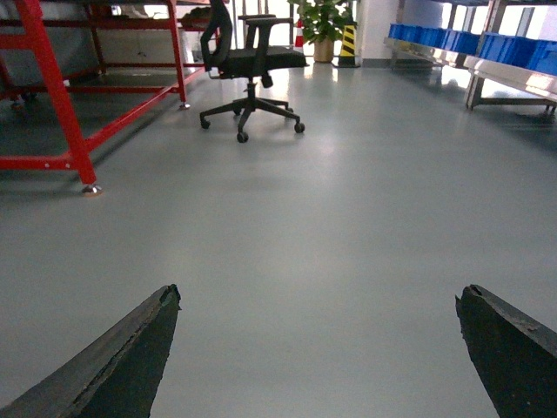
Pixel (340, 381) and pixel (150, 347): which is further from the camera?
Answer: It would be pixel (340, 381).
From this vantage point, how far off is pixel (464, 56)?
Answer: It's 241.1 cm away.
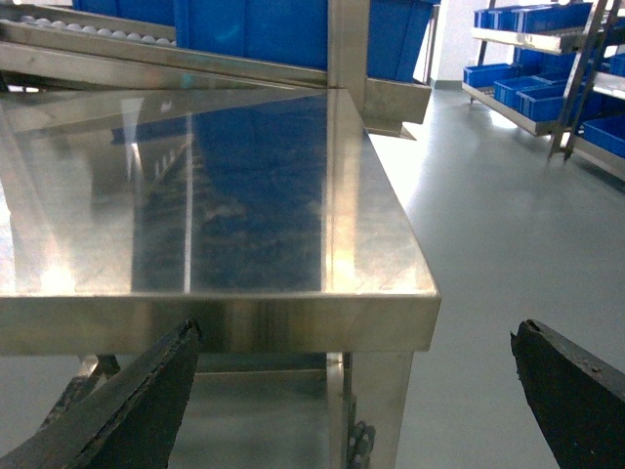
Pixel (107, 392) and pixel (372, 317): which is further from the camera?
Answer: It would be pixel (372, 317).
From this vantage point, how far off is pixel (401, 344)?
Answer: It's 20.9 cm away.
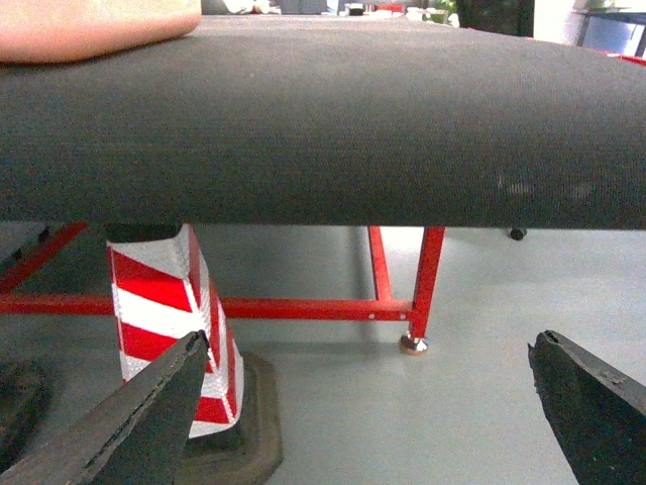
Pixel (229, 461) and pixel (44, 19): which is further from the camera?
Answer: It would be pixel (229, 461).
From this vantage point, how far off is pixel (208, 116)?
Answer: It's 20.7 cm away.
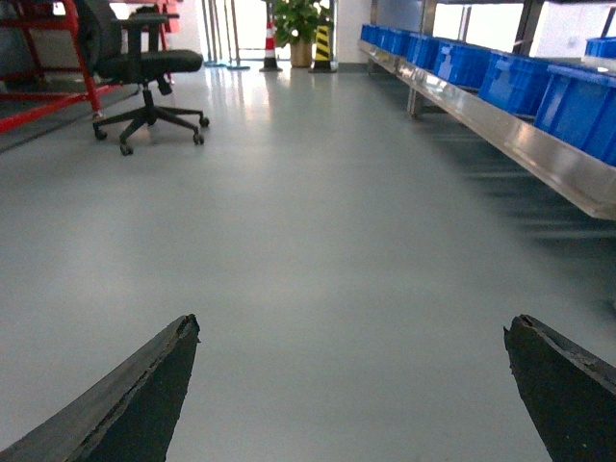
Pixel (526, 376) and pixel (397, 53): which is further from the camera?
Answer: It would be pixel (397, 53).
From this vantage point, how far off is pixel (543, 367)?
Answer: It's 8.4 cm away.
